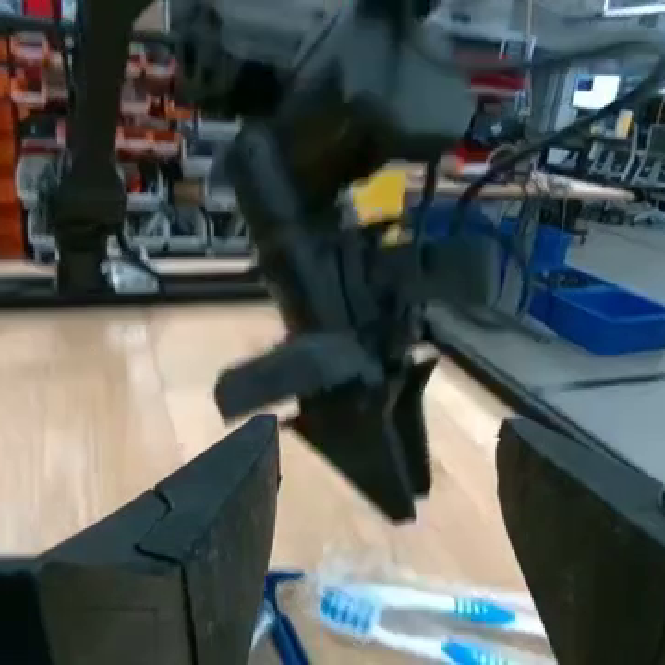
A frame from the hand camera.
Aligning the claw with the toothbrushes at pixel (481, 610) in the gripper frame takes 72 millimetres right and 194 millimetres down.
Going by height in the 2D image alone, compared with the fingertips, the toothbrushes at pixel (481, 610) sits lower.
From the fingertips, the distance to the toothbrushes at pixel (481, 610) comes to 256 millimetres.
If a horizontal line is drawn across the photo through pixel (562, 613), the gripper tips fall above it.
